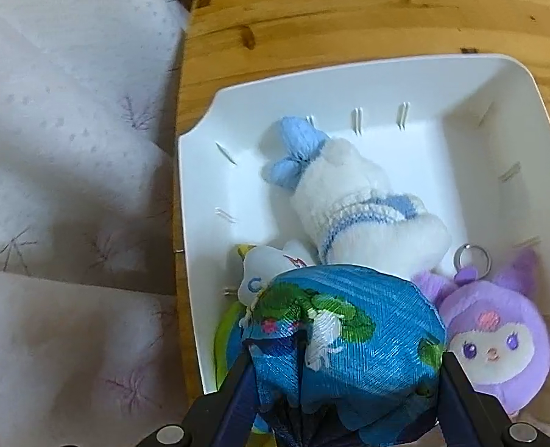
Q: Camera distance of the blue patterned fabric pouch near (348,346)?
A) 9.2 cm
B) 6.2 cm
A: A
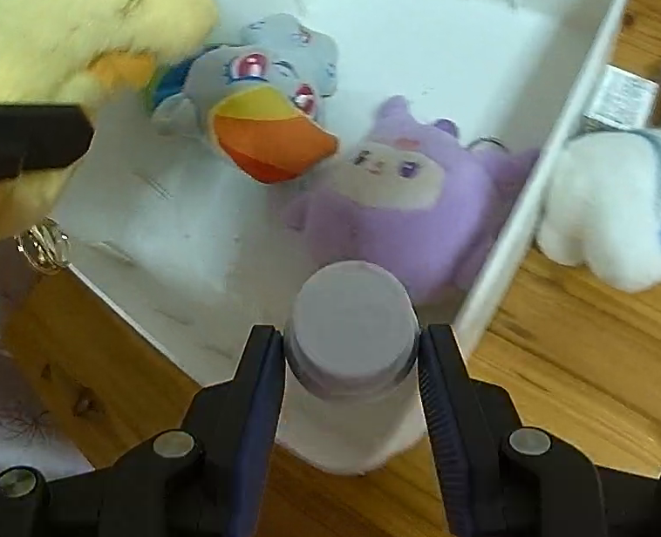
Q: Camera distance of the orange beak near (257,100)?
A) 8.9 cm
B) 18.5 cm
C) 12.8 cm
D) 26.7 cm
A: D
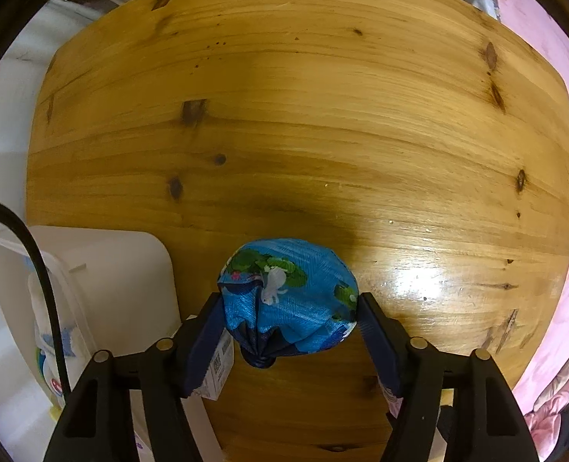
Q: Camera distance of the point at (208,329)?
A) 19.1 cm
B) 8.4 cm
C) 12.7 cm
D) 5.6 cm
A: B
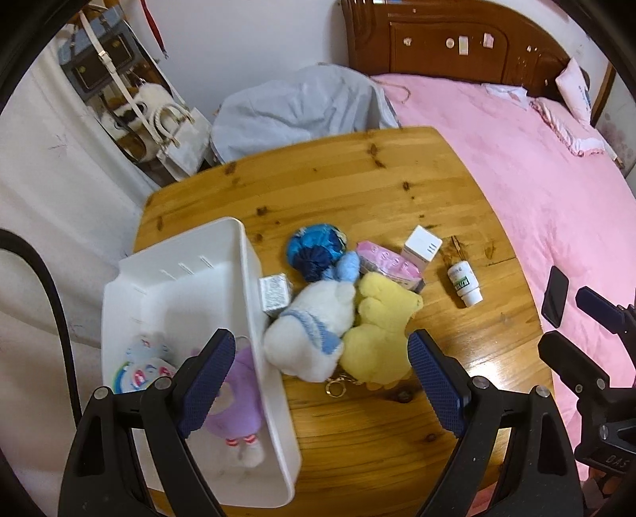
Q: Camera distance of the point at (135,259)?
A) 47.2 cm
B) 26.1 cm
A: B
